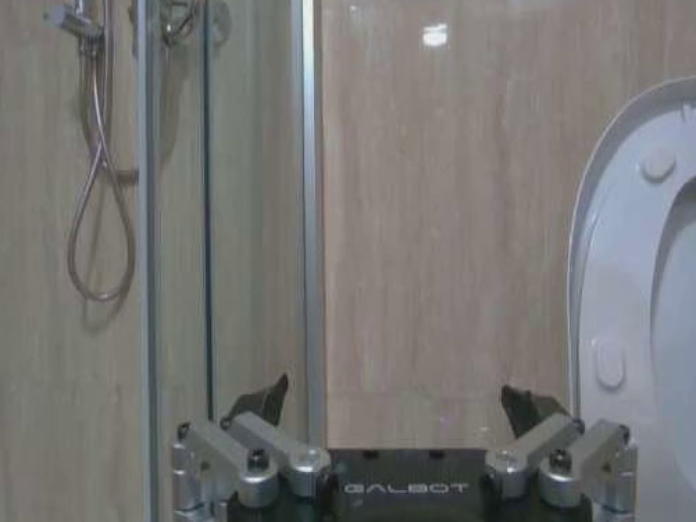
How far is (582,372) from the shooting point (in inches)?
19.64

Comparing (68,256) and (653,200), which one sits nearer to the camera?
(653,200)

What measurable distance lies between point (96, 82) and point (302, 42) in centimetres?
41.0

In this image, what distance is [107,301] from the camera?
97.5 cm

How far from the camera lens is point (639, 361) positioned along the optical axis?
48.7 cm

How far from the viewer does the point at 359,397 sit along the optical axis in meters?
0.910

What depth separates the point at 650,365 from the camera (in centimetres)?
48.4

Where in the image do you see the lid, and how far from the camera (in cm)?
(624, 265), 51.5 cm

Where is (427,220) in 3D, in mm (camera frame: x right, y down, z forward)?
(155, -61, 879)

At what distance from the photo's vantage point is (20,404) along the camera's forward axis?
3.351ft

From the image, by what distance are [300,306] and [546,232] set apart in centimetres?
48.3

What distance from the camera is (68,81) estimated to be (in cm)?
97.8

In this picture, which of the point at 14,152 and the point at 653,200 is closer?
the point at 653,200

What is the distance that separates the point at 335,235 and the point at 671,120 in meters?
0.592

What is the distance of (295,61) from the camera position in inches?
35.06

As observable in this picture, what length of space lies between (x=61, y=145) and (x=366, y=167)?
25.58 inches

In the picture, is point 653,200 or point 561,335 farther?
point 561,335

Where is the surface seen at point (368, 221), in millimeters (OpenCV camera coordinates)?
(41, -60, 909)
